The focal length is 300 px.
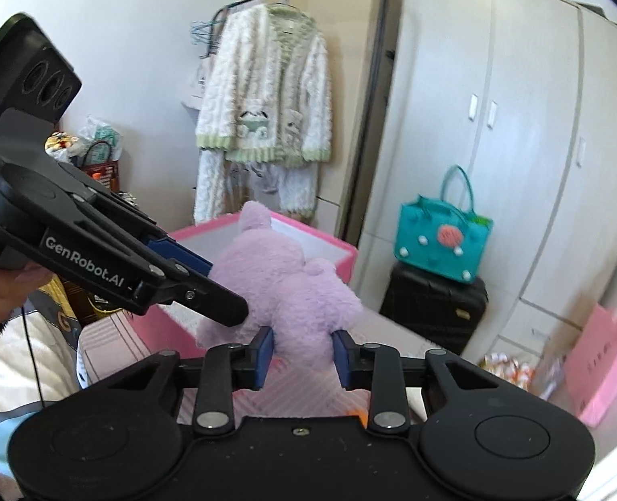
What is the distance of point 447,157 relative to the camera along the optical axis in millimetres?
926

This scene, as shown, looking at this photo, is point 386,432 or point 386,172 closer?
point 386,432

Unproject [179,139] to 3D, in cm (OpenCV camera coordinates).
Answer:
(-65.9, -58.0, 137.1)

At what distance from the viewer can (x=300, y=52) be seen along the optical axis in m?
0.96

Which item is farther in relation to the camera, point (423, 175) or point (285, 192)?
point (285, 192)

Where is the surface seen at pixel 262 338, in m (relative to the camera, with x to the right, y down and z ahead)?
(-0.020, 0.039, 0.126)

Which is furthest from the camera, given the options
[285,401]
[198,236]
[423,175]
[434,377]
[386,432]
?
[423,175]

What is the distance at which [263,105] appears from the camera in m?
0.94

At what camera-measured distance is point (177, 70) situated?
1177mm

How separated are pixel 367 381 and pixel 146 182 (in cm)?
154.2

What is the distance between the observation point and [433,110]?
898 millimetres

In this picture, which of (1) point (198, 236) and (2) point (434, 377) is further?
(1) point (198, 236)

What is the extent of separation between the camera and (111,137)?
1.01 meters

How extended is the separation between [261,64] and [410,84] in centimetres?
52.2

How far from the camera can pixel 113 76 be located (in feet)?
3.14

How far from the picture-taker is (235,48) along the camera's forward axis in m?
0.81

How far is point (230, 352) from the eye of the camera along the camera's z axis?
0.328ft

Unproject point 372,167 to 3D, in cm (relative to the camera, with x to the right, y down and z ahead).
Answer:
(25.8, -33.4, 115.9)

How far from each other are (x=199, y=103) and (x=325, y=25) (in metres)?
0.68

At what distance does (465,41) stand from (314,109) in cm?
64.6

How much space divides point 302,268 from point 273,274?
0.052ft

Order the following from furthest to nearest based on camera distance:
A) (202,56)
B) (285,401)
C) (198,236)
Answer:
(202,56) → (198,236) → (285,401)

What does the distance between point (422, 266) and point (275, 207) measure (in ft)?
2.80
